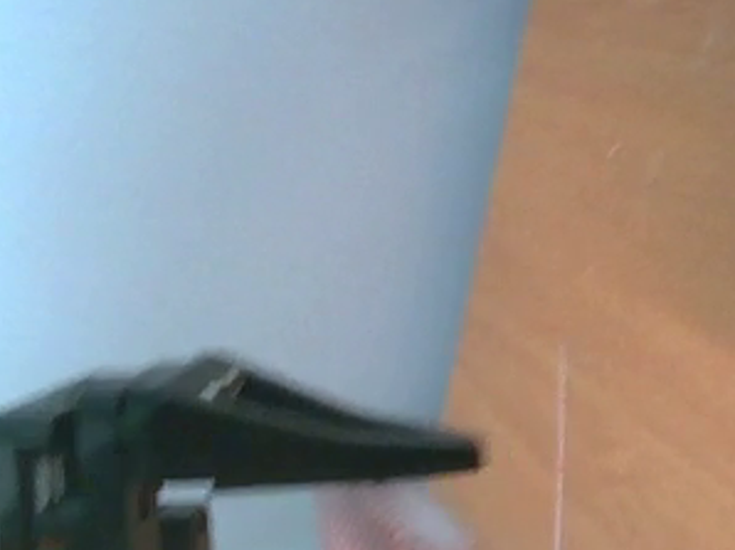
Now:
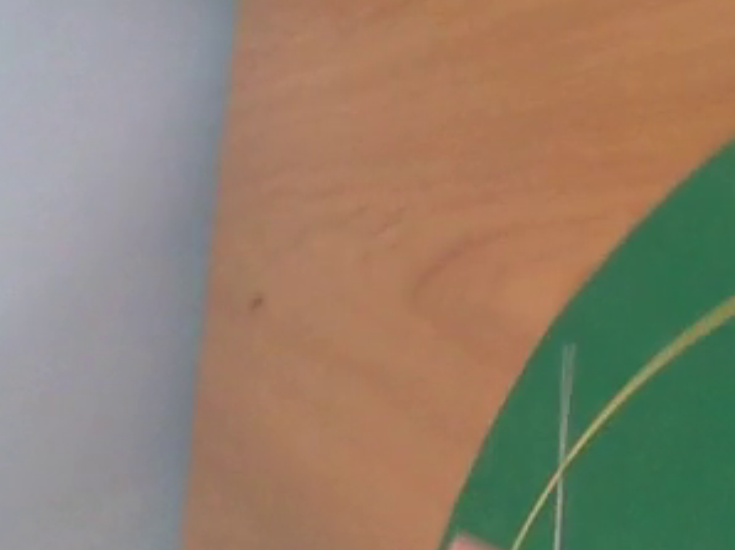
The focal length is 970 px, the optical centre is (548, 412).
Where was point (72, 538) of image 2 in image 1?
[388, 35]
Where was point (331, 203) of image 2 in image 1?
out of view
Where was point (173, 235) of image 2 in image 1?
out of view
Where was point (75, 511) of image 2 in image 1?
out of view
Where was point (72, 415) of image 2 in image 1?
out of view
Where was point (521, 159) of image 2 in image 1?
out of view
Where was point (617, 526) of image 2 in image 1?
out of view
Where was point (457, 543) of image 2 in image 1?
out of view
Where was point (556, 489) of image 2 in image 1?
out of view
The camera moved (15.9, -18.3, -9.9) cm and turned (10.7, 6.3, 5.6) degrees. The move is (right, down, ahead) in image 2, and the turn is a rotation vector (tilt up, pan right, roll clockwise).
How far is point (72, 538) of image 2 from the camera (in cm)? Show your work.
In image 1: (388, 35)
Lens distortion: small
Without the rotation = (388, 35) rotated by (-10.7, -6.3, -5.6) degrees = (260, 246)
Disparity in y = 246 - 538 = -292 px
Pixels from centre = 246 - 412 = -166 px
Depth = (focal length * move down - pixels from centre * move ahead) / disparity = (970 * (-18.3) - (-166) * (-9.9)) / (-292) = (-17751 - 1643.4) / (-292) = -19394.4 / (-292) = 66.4 cm
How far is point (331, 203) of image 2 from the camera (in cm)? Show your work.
In image 1: out of view, so can't triangulate
Depth by eye ~ 44.3 cm
